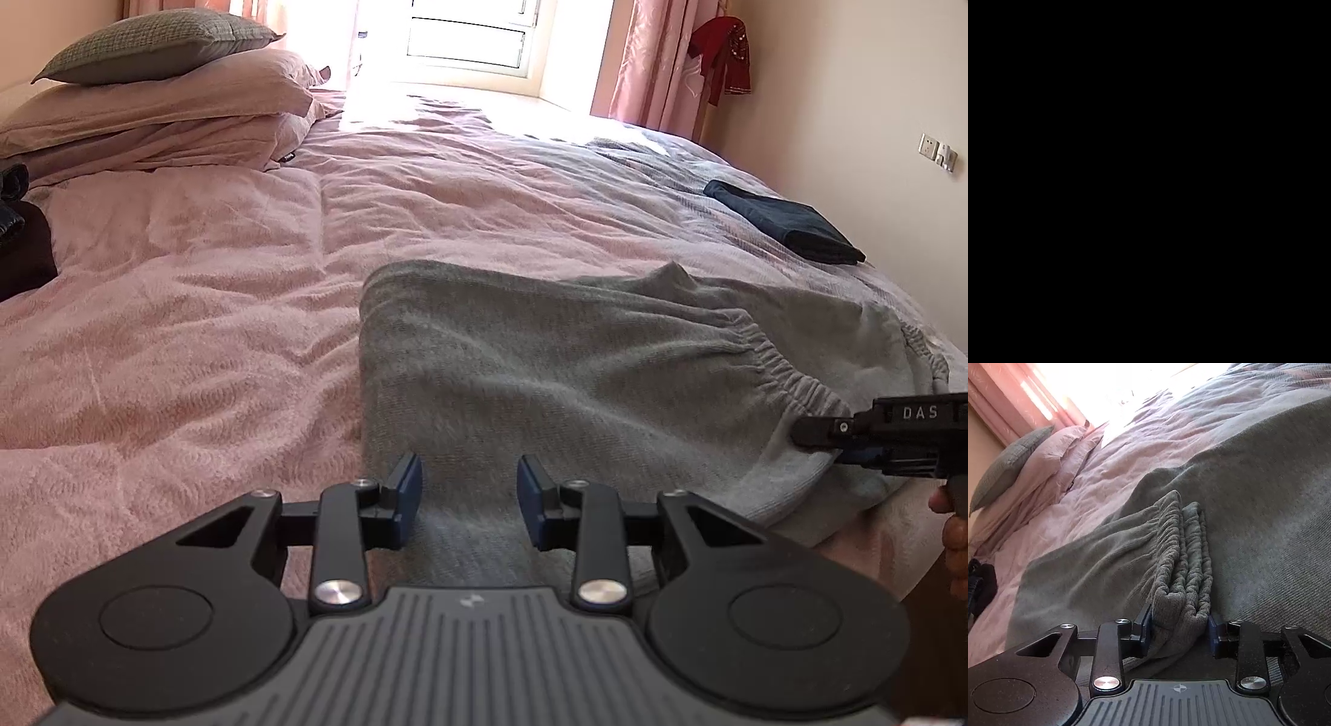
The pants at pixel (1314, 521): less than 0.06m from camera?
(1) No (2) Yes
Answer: 1
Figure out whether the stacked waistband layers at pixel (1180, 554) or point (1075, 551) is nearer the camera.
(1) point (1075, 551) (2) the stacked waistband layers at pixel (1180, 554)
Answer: 2
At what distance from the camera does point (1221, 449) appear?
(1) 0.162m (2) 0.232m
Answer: 2
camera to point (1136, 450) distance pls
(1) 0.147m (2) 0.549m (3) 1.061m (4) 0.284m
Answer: 2
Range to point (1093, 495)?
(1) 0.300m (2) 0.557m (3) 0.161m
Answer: 2
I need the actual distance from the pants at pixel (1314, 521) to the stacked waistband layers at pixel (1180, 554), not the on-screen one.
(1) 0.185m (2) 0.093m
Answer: 2
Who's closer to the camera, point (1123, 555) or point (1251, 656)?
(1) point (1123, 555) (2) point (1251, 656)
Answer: 2
